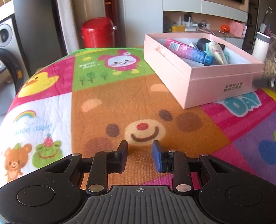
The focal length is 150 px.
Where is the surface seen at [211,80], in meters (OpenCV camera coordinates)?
(0.106, -0.045, 0.194)

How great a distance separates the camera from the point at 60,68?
354 mm

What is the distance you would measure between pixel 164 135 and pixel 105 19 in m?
1.155

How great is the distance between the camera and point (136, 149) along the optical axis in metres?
0.173

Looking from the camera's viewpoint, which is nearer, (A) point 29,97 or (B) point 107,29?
(A) point 29,97

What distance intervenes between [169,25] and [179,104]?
6.330 feet

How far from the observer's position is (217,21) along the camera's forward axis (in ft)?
6.308

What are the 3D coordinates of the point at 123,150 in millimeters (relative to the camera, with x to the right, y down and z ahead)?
(-12, 31, 118)

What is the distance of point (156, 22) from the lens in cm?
149.2

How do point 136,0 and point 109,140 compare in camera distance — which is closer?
point 109,140

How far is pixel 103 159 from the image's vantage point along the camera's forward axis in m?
0.088

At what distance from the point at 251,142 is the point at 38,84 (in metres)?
0.443

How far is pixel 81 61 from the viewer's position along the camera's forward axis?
0.377 meters

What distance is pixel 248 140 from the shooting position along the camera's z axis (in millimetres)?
167

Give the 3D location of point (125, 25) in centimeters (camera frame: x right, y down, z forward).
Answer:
(-14.1, -94.6, 142.4)

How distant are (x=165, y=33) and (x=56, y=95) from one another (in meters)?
0.287

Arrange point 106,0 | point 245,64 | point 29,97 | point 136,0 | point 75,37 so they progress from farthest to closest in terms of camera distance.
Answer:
1. point 106,0
2. point 136,0
3. point 75,37
4. point 29,97
5. point 245,64

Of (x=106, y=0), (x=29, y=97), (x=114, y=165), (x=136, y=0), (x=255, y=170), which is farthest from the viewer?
(x=106, y=0)

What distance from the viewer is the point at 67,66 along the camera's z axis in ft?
1.194

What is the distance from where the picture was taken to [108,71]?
0.324 m

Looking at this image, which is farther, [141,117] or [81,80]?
[81,80]

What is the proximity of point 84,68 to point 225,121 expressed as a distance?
13.01 inches

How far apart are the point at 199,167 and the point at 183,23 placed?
7.556 feet
